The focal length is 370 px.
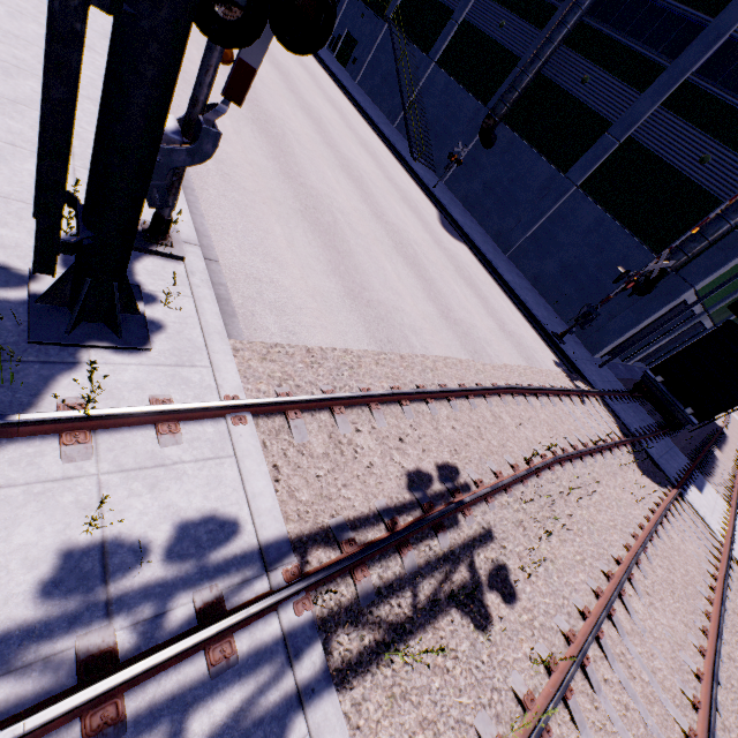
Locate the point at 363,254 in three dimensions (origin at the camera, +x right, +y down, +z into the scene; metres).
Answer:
(-0.15, -3.29, 10.59)

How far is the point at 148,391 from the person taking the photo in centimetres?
401

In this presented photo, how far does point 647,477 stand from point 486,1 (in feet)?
101

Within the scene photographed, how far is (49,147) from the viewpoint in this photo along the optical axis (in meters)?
2.55

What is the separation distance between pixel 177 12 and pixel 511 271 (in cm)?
2075

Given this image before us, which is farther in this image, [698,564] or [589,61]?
[589,61]

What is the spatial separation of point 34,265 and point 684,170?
23.7 m

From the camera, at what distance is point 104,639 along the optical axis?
2.65 meters

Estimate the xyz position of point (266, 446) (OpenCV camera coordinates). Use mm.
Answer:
(-1246, 950, 4504)

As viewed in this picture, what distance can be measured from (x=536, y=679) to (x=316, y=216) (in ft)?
34.7

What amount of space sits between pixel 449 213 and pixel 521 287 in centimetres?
584

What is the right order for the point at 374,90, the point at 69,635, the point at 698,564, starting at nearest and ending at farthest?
the point at 69,635 < the point at 698,564 < the point at 374,90

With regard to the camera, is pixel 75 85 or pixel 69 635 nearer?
pixel 75 85

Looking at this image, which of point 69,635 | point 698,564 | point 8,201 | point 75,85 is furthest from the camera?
point 698,564

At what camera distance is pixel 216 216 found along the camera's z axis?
7383mm

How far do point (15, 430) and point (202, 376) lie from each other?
1765mm

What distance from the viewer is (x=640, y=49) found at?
18.3 meters

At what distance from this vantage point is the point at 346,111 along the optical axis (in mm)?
23328

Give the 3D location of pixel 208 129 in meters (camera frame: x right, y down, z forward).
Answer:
(-1.88, -2.80, 4.32)

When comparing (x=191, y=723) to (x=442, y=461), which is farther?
(x=442, y=461)

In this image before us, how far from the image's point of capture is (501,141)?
925 inches

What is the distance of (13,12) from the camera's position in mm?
7184

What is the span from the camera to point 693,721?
6043 mm
